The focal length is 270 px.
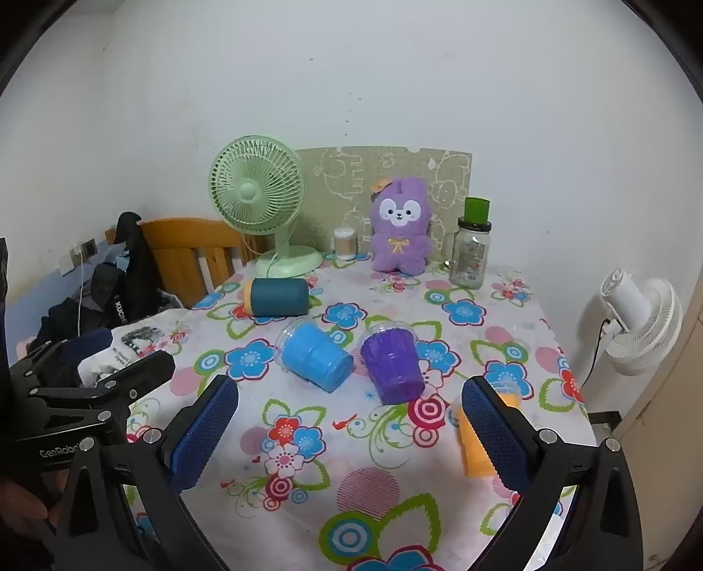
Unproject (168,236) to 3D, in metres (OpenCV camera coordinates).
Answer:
(-0.661, -0.237, 0.812)

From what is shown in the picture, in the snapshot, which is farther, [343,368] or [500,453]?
[343,368]

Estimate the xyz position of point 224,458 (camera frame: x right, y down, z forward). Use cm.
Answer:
(-13.6, 17.2, 23.7)

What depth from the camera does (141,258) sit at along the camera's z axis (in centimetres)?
78.5

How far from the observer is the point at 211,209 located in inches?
29.62

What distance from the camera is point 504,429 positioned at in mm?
74

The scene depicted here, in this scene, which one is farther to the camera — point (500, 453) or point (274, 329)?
point (274, 329)

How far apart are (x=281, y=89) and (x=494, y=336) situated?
2.448ft

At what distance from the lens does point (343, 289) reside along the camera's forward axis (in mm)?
552

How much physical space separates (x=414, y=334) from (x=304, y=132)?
0.555 meters

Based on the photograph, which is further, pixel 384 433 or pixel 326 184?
pixel 326 184

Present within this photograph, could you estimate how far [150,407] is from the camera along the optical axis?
281 millimetres

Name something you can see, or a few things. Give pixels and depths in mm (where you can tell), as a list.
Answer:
- blue cup (317, 357): 306 mm
- yellow band (248, 298)
- white fan (636, 320)
- purple cup (393, 366): 288 mm
- orange cup (476, 444)

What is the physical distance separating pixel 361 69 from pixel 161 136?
71.4 cm

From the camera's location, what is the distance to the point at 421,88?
46.7 centimetres

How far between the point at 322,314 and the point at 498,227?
48.0cm

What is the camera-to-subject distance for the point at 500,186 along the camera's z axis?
21.14 inches

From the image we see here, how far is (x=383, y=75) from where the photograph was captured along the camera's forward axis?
0.469 meters
